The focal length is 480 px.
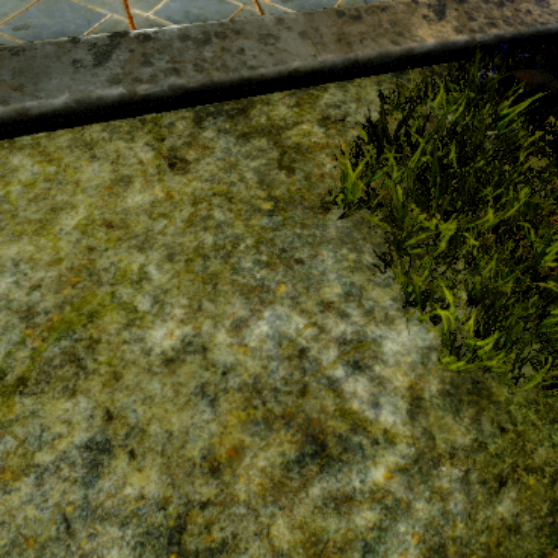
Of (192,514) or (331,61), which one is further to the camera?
(331,61)

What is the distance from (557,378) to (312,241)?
1.57 metres

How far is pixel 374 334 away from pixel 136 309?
128cm

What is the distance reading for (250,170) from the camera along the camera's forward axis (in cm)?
345

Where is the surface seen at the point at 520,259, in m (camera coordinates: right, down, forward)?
(1.44, -0.11, 2.71)

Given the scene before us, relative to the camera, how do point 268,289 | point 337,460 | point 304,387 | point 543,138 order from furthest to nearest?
point 543,138
point 268,289
point 304,387
point 337,460

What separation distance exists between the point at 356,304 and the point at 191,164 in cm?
160

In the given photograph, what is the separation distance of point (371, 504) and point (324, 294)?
1.06m

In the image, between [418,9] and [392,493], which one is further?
[418,9]

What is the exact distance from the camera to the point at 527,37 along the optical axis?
4.16 metres

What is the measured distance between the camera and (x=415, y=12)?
411 cm

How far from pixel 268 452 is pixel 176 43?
3.07 metres

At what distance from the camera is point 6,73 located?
3.51m

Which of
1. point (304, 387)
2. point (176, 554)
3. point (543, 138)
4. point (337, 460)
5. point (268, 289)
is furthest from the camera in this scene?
point (543, 138)

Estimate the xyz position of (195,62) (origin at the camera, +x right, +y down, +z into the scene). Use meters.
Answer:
(-0.63, -1.68, 3.66)

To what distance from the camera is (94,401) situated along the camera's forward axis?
2.54 metres

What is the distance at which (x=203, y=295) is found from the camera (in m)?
2.84

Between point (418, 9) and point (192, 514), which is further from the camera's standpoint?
point (418, 9)

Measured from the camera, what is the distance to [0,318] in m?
2.83

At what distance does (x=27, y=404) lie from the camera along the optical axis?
8.49 ft

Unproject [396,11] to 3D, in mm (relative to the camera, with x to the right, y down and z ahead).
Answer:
(1099, -2512, 4100)

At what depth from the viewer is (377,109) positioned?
152 inches

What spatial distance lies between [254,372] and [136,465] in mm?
614
